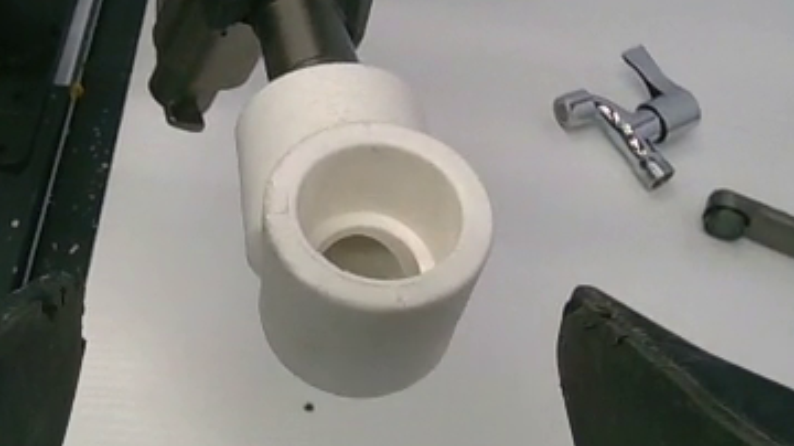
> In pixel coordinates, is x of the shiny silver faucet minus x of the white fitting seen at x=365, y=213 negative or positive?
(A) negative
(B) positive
(B)
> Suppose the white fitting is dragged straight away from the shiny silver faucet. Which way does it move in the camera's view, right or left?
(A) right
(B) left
(B)
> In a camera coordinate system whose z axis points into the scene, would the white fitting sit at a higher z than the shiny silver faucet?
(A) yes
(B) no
(B)
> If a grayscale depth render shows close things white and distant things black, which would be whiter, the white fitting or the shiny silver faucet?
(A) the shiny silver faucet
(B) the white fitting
(B)
